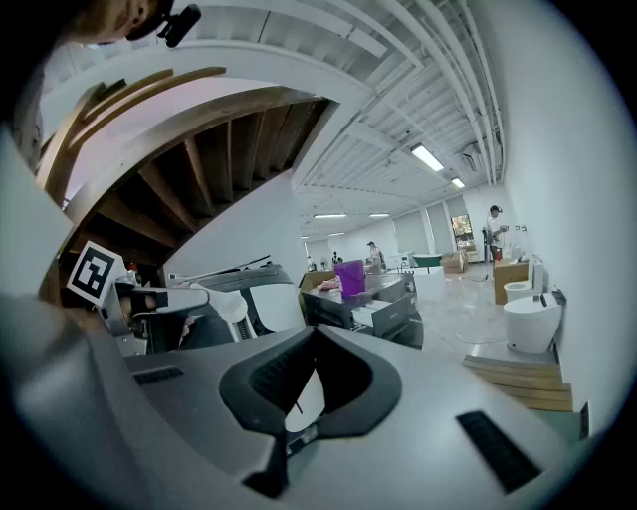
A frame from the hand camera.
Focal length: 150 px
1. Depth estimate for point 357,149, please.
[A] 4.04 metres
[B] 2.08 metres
B
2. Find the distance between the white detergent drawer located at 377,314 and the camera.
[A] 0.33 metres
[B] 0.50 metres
B
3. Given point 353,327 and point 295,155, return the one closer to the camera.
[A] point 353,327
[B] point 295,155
A
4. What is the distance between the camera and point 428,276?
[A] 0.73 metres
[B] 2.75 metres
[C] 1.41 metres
B
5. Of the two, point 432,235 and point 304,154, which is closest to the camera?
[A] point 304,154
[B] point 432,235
A
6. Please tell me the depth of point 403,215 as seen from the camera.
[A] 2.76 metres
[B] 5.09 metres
B
